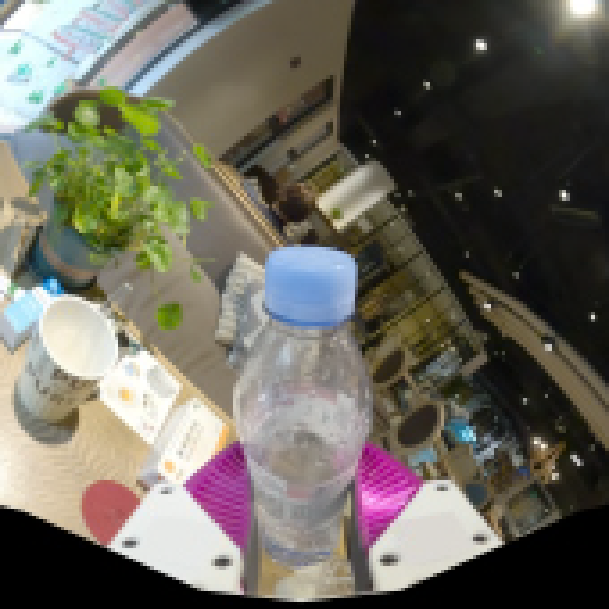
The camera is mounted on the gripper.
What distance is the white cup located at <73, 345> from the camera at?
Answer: 25.3 cm
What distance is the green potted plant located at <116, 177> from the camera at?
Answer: 30.4 cm
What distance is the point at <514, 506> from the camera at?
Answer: 381.4 cm
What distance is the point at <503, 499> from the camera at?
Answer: 405.4 cm
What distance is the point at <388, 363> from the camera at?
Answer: 295.5 cm
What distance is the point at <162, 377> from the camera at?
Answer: 47.1 cm
